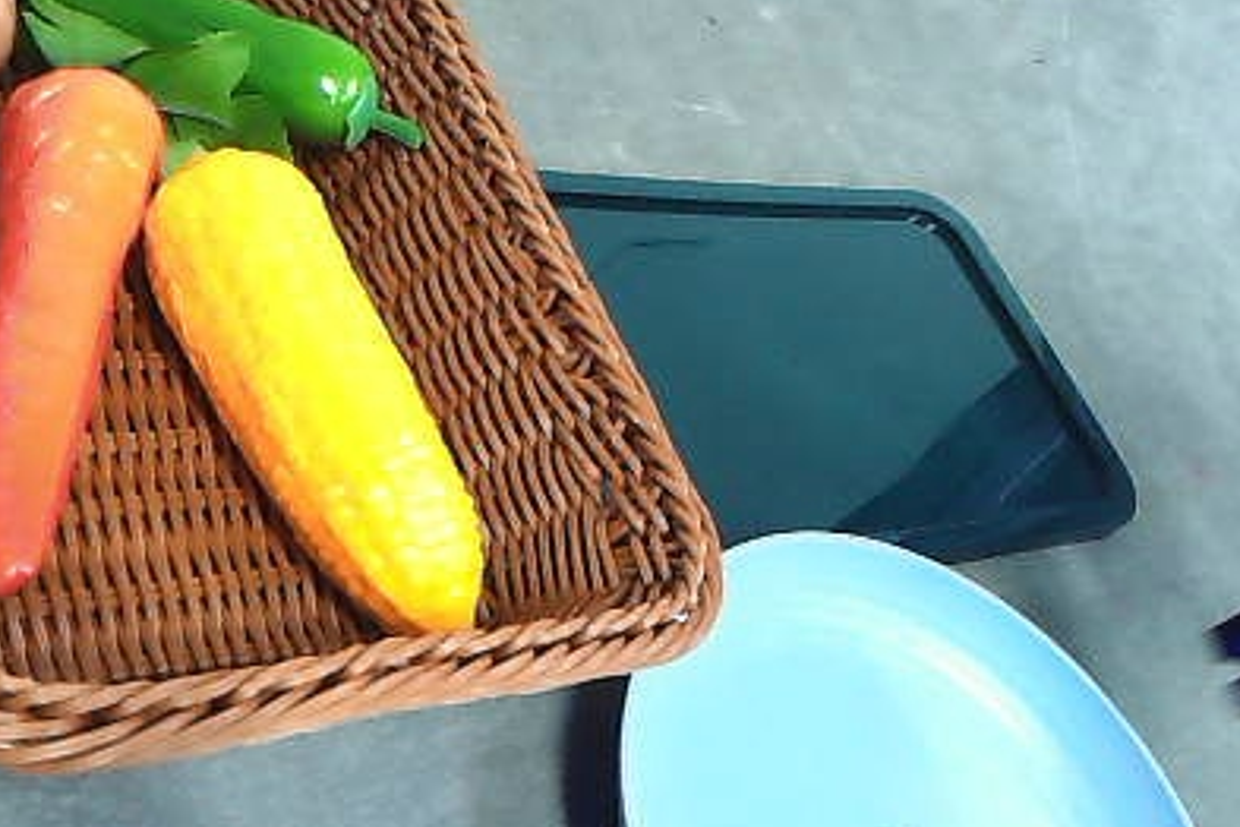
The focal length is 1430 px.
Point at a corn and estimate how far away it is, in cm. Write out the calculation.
Pixel: (266, 301)
Opposite edges: (238, 441), (401, 357)
Span in pixels = sqrt((401 - 238)**2 + (441 - 357)**2) = 183 px
Real span ~ 4.4 cm
Depth = focal length * real span / span in pixels = 1430 * 4.4 / 183 = 34.4 cm
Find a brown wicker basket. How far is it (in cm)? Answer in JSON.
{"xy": [175, 632], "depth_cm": 33.3}
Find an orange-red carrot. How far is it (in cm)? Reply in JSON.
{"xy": [83, 134], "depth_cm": 34.7}
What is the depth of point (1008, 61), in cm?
73.9
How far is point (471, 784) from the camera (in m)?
0.363
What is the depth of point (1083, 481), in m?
0.553
